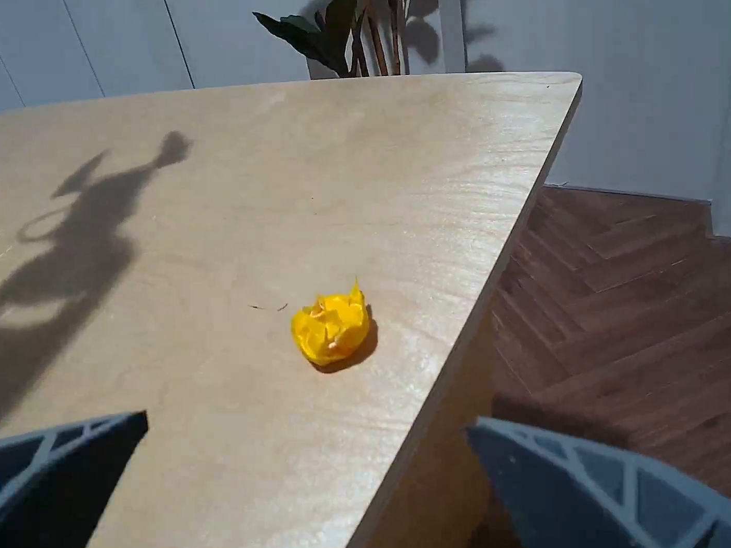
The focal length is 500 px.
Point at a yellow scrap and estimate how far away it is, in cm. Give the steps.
Position in the image: (330, 327)
Endpoints: (295, 342), (370, 311)
Apparent span = √((370 - 295)² + (342 - 311)²) = 81 px
Real span ≈ 3.9 cm
Distance from the camera = focal length · real span / apparent span = 500 · 3.9 / 81 = 24.1 cm
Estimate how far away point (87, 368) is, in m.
0.289
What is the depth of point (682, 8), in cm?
117.4
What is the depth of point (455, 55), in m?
1.525
